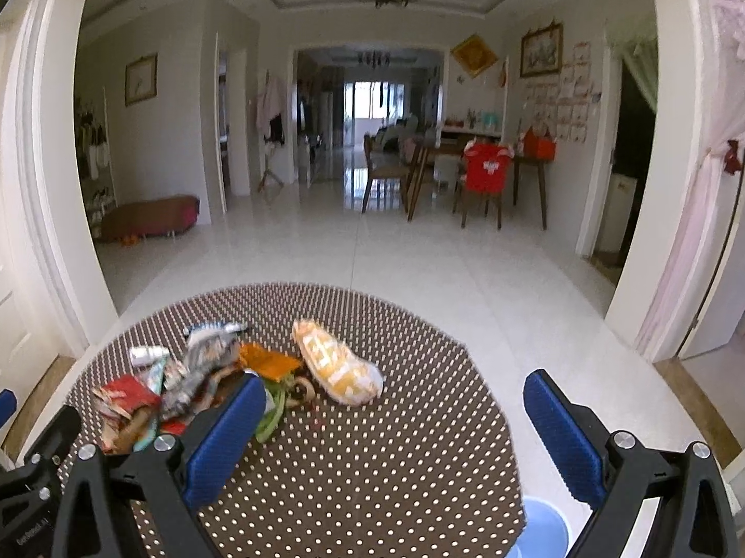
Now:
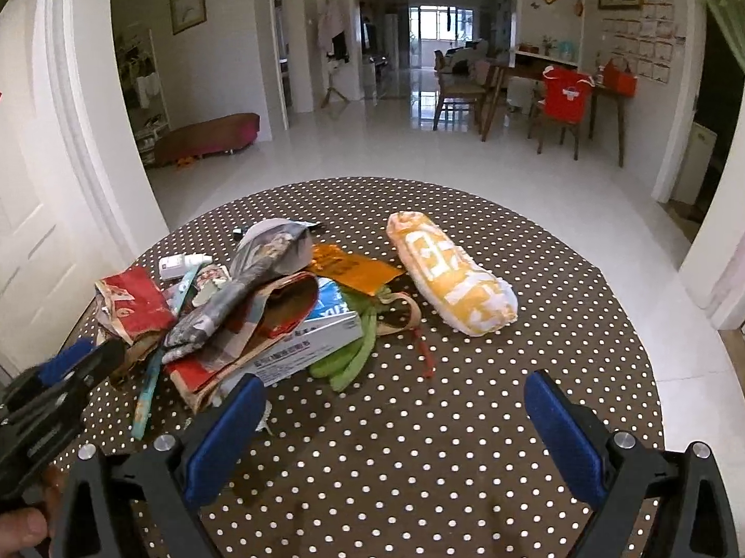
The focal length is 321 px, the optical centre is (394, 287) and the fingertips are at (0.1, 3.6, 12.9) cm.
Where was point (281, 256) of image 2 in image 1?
[222, 356]
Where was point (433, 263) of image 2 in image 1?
[320, 357]
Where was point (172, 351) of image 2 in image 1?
[165, 414]
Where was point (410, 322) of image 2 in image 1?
[306, 398]
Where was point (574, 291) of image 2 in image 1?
[437, 365]
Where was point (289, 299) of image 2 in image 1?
[226, 384]
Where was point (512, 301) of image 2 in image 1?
[376, 379]
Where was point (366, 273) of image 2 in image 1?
[277, 364]
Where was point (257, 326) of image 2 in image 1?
[213, 399]
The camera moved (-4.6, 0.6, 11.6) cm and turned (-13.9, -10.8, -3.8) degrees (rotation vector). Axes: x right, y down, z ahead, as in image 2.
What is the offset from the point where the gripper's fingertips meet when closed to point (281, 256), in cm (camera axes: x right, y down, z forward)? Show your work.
Match in image 1: (222, 356)
Lens distortion: too large to triangulate
Estimated depth ≈ 18.8 cm
Right of the camera ≈ -6.9 cm
Down from the camera ≈ -1.9 cm
From the fingertips = (right, down, depth) - fingertips = (-6.9, -1.9, 18.8) - (0.1, 3.6, 12.9) = (-7.0, -5.5, 5.9) cm
Is that point where the fingertips would close? no
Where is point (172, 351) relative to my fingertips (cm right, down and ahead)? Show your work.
Match in image 1: (165, 414)
Lens distortion: too large to triangulate
Estimated depth ≈ 15.7 cm
Right of the camera ≈ -13.4 cm
Down from the camera ≈ 3.8 cm
From the fingertips = (right, down, depth) - fingertips = (-13.4, 3.8, 15.7) - (0.1, 3.6, 12.9) = (-13.5, 0.2, 2.8) cm
Is that point where the fingertips would close? no
